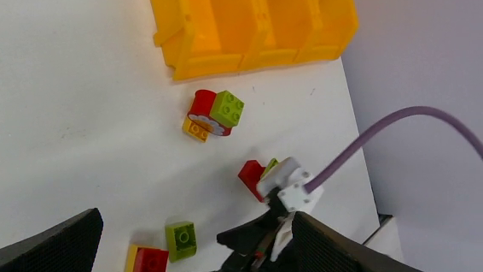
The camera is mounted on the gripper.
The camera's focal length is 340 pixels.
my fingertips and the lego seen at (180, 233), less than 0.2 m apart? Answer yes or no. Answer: No.
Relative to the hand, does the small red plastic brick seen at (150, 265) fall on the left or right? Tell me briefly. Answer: Should be left.
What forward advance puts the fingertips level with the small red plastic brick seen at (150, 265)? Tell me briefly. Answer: Estimated 0.079 m.
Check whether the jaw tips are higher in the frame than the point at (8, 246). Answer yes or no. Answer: Yes.
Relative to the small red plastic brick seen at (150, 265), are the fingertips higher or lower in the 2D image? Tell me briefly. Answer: In the 2D image, the fingertips appear higher than the small red plastic brick seen at (150, 265).
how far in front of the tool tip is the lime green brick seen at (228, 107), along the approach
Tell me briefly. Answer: Still 0.233 m.
